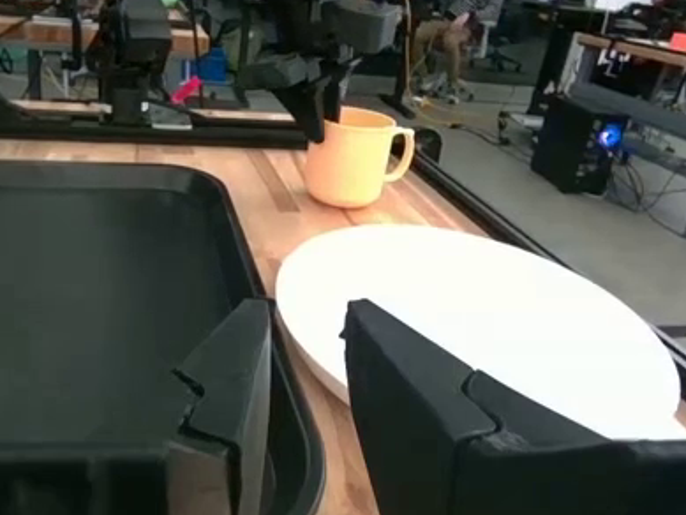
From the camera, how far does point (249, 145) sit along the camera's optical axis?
2.398 ft

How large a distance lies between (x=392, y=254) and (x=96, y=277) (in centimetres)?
24.7

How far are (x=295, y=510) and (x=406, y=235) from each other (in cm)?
31.4

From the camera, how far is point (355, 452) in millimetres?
306

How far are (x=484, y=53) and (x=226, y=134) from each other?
3921 mm

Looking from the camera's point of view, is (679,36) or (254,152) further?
(679,36)

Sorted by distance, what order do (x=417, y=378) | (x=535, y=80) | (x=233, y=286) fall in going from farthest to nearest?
(x=535, y=80), (x=233, y=286), (x=417, y=378)

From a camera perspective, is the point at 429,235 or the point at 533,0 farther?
the point at 533,0

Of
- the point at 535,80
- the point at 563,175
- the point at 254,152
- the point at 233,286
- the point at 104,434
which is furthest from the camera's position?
the point at 535,80

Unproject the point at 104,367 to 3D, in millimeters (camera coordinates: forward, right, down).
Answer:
(323, -139, 65)

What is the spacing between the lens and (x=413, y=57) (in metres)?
4.071

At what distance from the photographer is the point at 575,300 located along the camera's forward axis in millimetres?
470

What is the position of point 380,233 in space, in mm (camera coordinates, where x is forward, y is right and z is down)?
(513, 31, -21)

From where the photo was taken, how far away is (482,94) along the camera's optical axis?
15.489ft

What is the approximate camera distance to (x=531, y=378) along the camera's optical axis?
1.283ft

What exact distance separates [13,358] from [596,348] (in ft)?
1.264

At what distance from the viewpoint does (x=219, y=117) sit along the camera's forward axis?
0.751 meters

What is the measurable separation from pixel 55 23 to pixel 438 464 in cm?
161.3

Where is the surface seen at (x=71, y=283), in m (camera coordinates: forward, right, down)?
(0.389, -0.193, 0.019)

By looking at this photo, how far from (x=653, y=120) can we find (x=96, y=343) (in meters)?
3.320

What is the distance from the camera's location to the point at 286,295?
402 millimetres

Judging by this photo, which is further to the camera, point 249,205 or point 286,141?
point 286,141

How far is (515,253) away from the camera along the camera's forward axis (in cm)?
51.4
